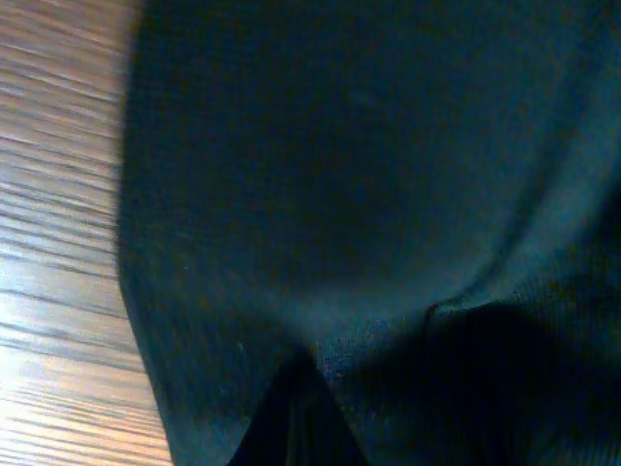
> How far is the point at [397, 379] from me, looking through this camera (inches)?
4.1 inches
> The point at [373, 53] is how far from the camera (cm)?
7.9 centimeters
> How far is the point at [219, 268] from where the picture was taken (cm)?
8.9 centimeters
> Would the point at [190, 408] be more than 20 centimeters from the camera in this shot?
No
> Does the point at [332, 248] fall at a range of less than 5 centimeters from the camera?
No
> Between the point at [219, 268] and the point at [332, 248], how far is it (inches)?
0.9 inches
